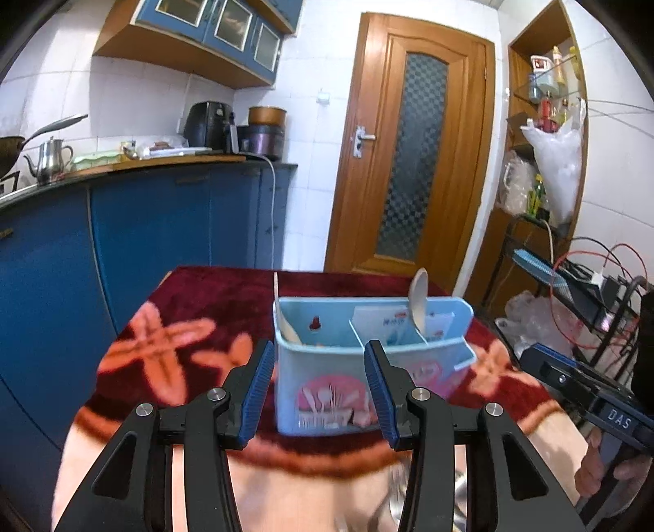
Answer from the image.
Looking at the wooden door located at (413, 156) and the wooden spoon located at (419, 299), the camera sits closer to the wooden spoon.
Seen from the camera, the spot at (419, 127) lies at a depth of 1.131 metres.
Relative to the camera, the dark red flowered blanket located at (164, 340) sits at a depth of 0.256 metres.
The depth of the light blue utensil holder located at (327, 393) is 0.167 metres.
